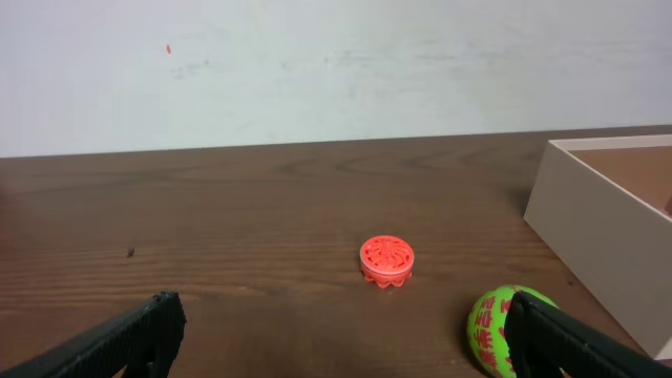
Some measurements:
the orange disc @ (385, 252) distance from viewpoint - 0.333 metres
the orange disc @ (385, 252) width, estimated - 0.050 metres
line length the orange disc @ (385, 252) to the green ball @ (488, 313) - 0.118 metres
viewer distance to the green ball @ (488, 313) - 0.232 metres
